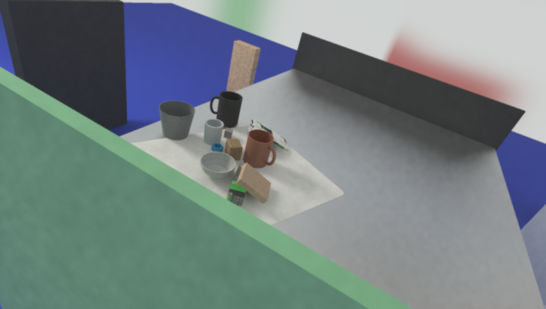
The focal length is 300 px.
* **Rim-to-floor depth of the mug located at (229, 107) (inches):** 4
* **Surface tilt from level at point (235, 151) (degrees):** 90
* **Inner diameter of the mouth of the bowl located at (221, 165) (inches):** 4
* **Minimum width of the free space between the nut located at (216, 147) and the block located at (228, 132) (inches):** 3
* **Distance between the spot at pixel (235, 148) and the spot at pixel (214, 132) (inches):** 4
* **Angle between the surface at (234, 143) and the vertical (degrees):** 89
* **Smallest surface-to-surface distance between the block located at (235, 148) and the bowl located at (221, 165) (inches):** 1
